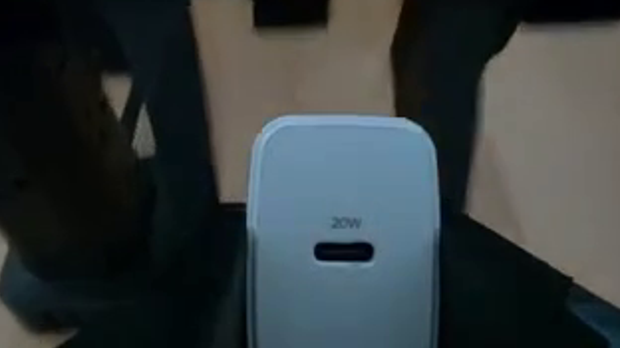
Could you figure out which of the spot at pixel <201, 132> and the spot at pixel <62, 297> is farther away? The spot at pixel <62, 297>.
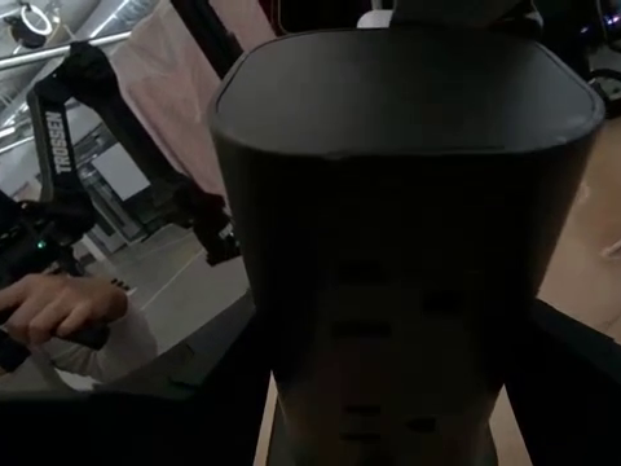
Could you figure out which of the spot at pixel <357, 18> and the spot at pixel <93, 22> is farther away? The spot at pixel <93, 22>.
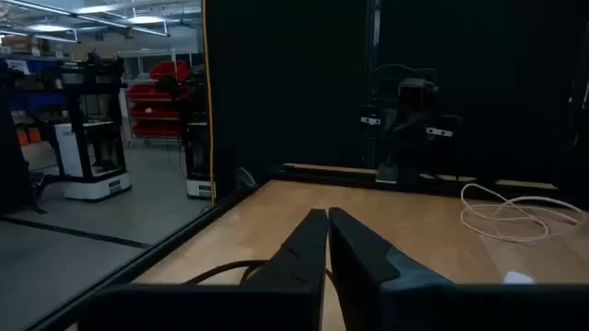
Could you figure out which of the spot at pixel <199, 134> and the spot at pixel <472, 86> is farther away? The spot at pixel <199, 134>.
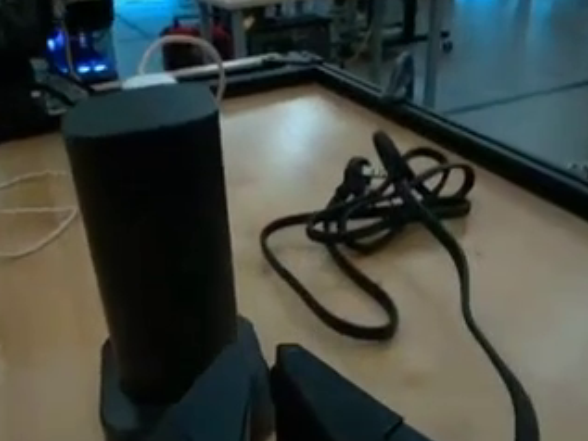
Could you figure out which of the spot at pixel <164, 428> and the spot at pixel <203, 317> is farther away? The spot at pixel <203, 317>.
